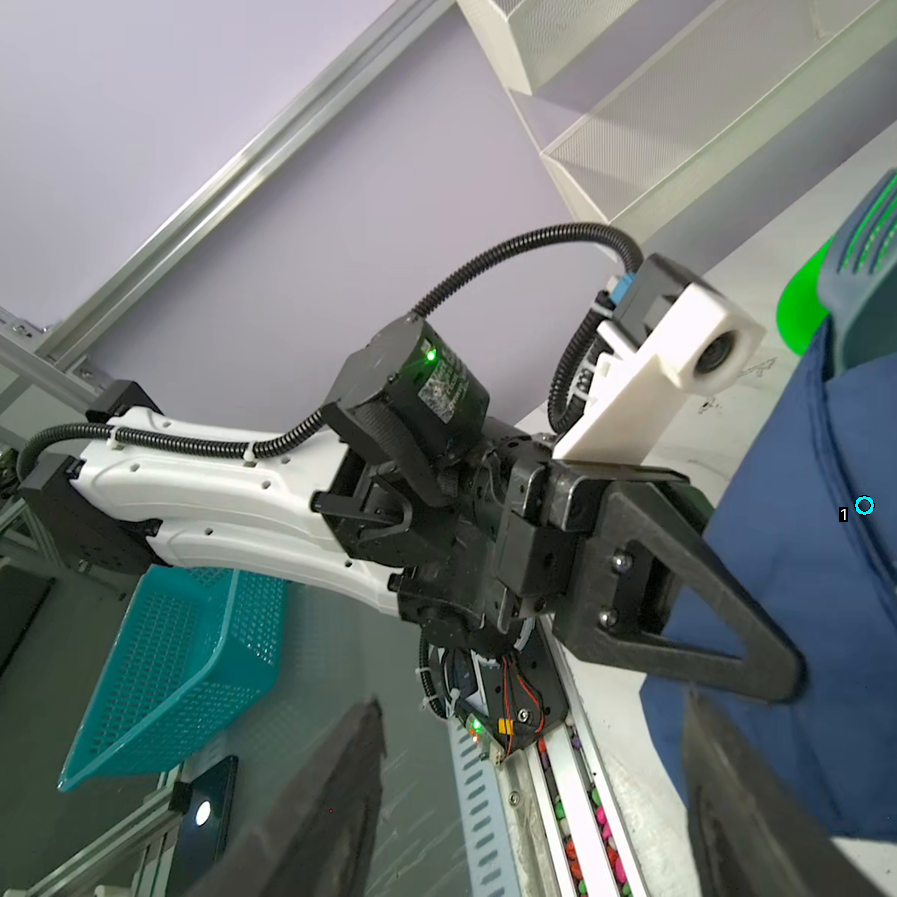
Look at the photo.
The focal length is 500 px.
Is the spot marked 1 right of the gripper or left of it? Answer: right
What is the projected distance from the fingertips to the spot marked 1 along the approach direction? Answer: 0.036 m
